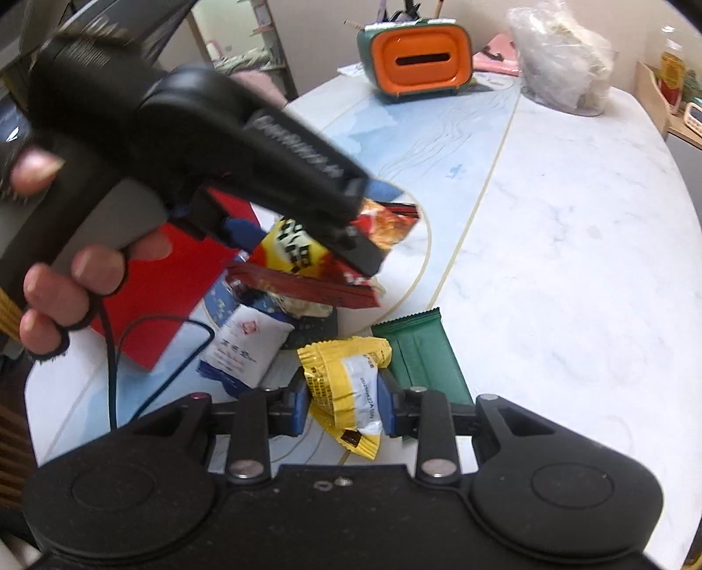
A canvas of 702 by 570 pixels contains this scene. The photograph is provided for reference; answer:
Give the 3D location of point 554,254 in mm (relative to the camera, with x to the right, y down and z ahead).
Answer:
(193, -40, 254)

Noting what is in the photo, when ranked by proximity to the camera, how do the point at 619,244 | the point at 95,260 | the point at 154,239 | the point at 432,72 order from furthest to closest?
the point at 432,72 → the point at 619,244 → the point at 154,239 → the point at 95,260

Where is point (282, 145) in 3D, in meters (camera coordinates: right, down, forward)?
(-0.019, -0.047, 0.091)

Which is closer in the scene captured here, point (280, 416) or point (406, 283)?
point (280, 416)

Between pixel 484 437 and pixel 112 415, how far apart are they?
32.7 cm

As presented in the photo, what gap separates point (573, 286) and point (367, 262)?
0.653ft

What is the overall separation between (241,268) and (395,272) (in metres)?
0.141

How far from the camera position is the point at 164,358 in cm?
28.4

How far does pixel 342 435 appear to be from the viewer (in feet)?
0.446

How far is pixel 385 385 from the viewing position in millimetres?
117

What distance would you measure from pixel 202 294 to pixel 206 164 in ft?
0.802

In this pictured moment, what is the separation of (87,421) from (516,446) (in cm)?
39.1

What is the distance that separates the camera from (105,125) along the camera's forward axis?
7.7cm

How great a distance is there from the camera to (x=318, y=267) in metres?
0.165

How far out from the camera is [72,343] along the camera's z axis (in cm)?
33.4

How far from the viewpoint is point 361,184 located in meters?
0.112

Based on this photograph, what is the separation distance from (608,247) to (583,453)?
11.60 inches

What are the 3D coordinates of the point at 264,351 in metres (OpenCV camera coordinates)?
(-0.062, 0.041, 0.246)

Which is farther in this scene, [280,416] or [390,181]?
[390,181]

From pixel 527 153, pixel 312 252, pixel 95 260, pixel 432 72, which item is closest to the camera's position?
pixel 95 260

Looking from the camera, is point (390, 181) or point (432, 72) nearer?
point (390, 181)

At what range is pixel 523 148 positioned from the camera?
1.180 feet

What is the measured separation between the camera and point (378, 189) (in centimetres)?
36.0
